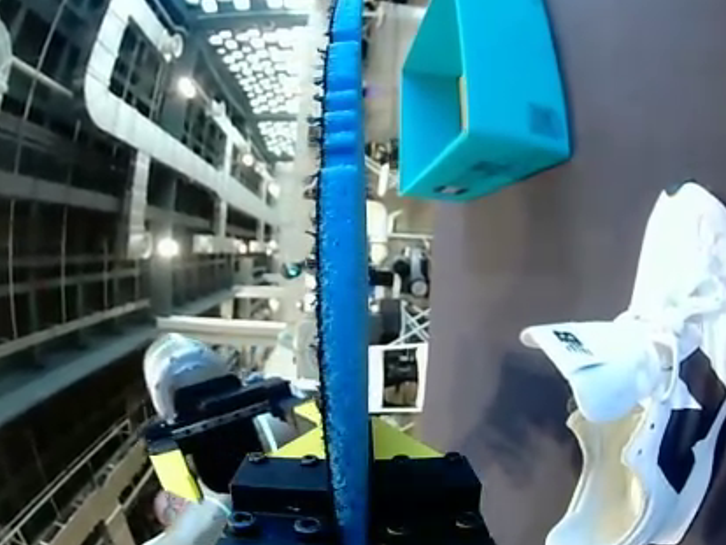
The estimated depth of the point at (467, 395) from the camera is 68 centimeters.
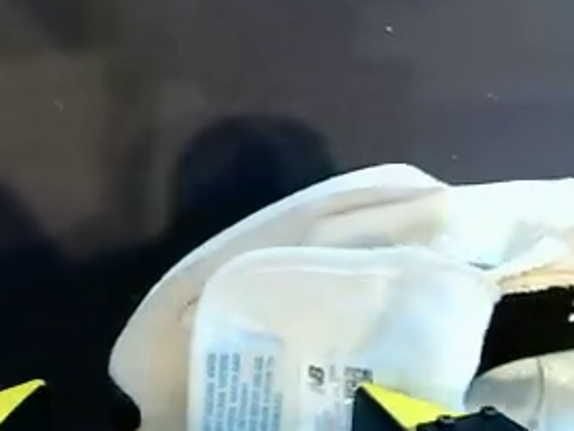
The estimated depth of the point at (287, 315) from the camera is 11 centimeters.
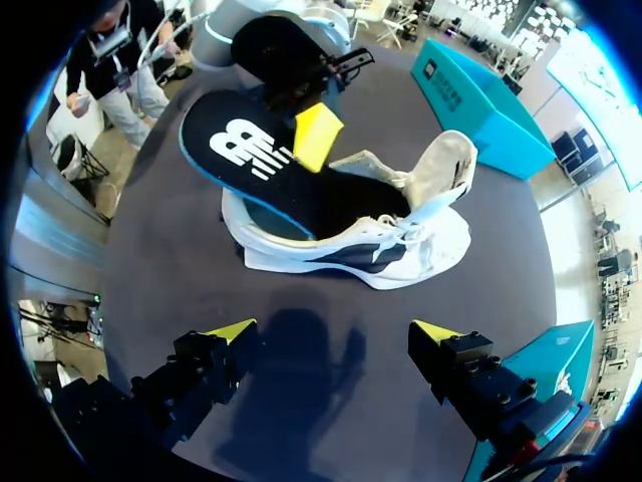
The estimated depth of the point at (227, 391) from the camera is 6 centimeters.
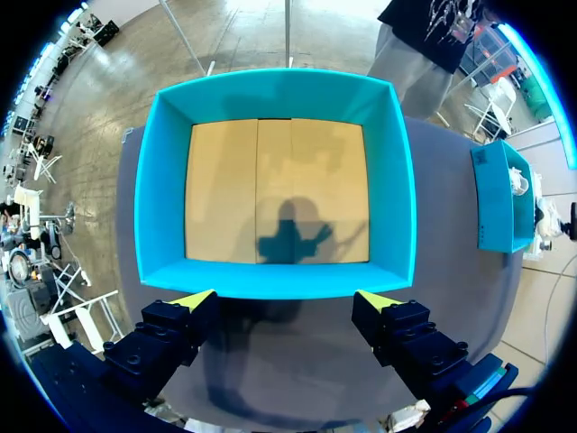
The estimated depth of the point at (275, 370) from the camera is 34 centimeters.
